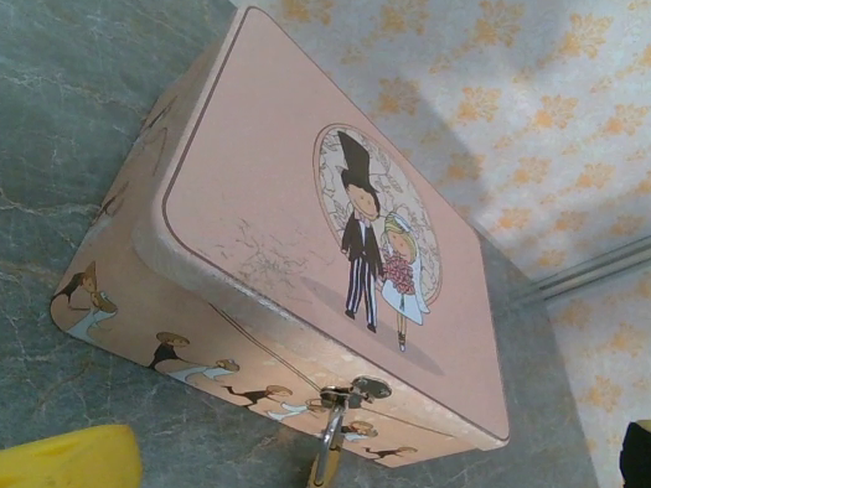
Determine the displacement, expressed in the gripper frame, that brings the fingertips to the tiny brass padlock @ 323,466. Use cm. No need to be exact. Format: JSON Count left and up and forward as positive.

{"left_cm": 3, "up_cm": -12, "forward_cm": 10}

